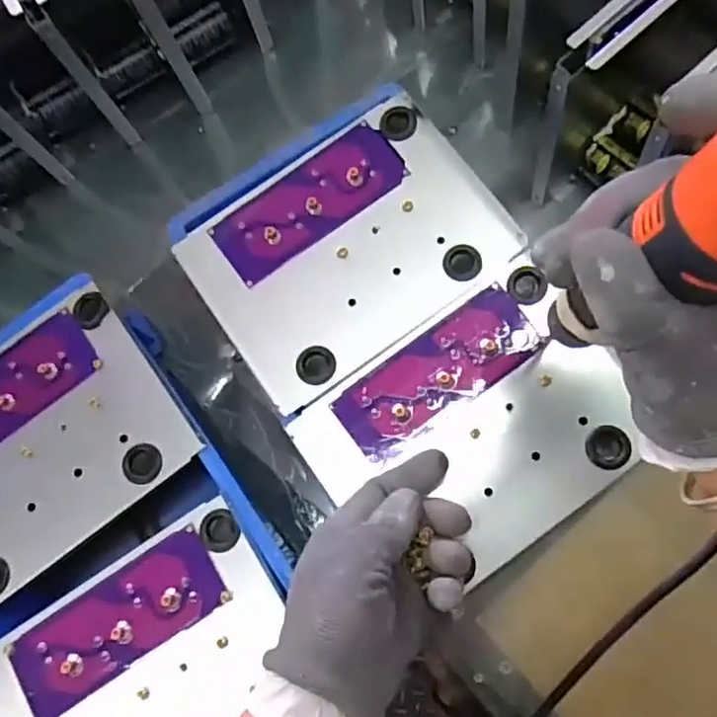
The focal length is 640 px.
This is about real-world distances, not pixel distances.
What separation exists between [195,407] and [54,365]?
0.117 meters

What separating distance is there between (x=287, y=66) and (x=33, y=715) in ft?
1.835

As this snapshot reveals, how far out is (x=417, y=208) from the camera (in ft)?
1.447

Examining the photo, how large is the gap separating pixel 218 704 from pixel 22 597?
0.149m

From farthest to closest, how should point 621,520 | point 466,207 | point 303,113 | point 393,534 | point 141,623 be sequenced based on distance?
point 303,113 > point 621,520 > point 466,207 > point 141,623 > point 393,534

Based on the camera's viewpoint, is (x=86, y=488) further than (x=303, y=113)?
No

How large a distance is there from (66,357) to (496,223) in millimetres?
306

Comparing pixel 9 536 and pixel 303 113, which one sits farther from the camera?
pixel 303 113

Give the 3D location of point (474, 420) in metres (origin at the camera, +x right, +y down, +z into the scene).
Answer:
(0.074, 0.039, 0.406)

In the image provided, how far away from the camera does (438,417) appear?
0.407 meters

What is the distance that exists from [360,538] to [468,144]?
1.199 feet

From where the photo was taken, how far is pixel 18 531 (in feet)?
1.379

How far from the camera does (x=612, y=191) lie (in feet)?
0.783

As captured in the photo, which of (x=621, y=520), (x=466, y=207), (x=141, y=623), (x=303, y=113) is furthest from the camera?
(x=303, y=113)

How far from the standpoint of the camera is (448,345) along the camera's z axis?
0.415 metres

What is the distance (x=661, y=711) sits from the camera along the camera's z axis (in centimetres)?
46.3

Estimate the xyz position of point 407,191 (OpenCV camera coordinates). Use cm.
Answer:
(3.4, -11.6, 44.3)

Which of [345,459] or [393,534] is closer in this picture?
[393,534]

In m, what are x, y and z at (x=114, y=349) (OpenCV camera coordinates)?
(-0.164, -0.006, 0.430)

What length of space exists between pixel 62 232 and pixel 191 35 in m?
0.206

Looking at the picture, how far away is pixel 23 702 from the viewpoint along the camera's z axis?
0.390 m

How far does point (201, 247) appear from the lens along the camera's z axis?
1.447ft

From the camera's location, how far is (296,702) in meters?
0.293
